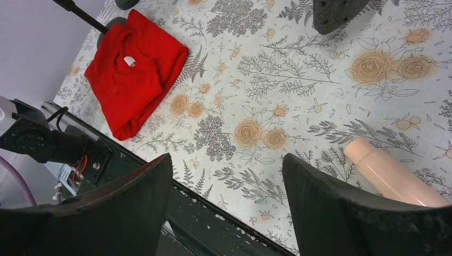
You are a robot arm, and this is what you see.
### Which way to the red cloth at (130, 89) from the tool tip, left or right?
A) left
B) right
A)

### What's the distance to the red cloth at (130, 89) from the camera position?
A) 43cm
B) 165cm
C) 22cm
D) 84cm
A)

